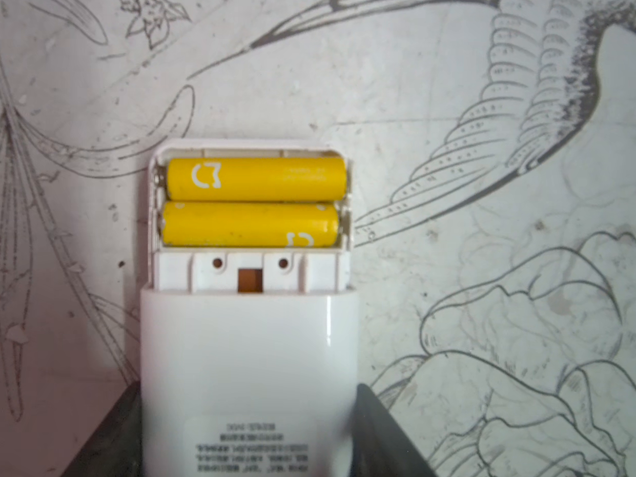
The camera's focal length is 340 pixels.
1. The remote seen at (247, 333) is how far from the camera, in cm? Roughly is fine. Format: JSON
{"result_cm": 8}
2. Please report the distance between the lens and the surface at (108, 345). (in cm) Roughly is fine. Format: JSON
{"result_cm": 9}
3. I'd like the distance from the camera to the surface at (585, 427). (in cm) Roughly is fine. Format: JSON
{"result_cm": 14}
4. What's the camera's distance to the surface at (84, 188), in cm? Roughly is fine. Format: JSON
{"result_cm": 9}
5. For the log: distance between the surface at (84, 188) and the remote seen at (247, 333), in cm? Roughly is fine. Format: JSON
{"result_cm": 6}
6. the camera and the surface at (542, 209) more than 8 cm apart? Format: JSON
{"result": true}
